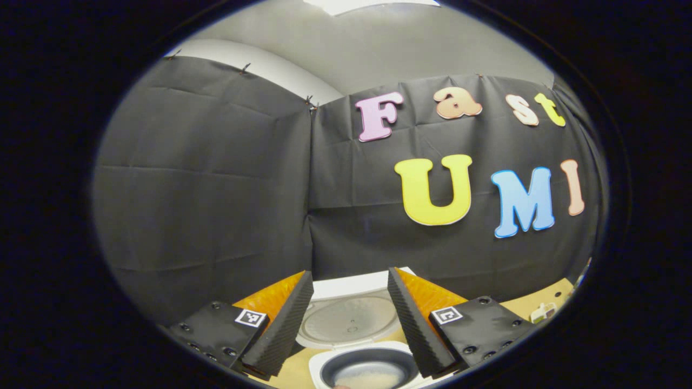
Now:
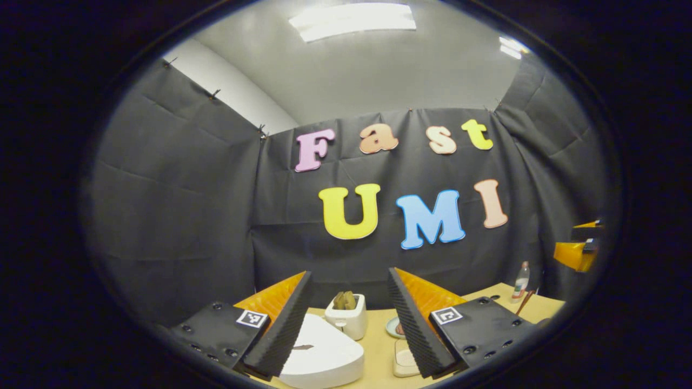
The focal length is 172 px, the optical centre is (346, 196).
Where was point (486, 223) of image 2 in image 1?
[570, 210]
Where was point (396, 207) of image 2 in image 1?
[490, 185]
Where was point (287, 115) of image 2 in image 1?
[332, 88]
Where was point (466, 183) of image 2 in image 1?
[554, 161]
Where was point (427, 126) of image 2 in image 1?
[504, 93]
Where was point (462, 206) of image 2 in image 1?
[553, 187]
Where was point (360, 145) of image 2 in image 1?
[437, 109]
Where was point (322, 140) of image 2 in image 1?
[388, 105]
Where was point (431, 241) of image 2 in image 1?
[525, 228]
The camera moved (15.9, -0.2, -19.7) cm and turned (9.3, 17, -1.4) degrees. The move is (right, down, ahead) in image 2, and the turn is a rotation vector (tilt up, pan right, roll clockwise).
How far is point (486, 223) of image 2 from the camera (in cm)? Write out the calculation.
Match in image 1: (570, 210)
Lens distortion: too large to triangulate
Depth by eye ≈ 65.4 cm
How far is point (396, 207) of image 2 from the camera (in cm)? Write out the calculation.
Match in image 1: (490, 185)
Lens distortion: too large to triangulate
Depth by eye ≈ 88.8 cm
